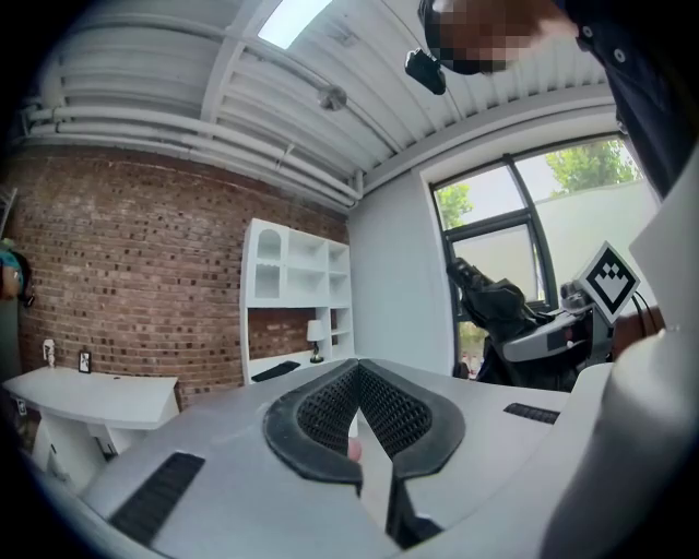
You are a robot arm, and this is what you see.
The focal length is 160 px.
<question>What's the z-distance of point <372, 283> from the camera? Use a full sentence.</question>
<answer>The camera sees point <372, 283> at a depth of 187 cm.</answer>
<question>Kindly provide the distance between point <232, 181> and point <276, 205>. Use a full sentence.</question>
<answer>The distance from point <232, 181> to point <276, 205> is 51 cm.</answer>
<question>I need to know which of point <362, 164> and point <239, 171> is farther from the camera. Use a full sentence.</question>
<answer>As for point <362, 164> and point <239, 171>, the farther away is point <362, 164>.</answer>
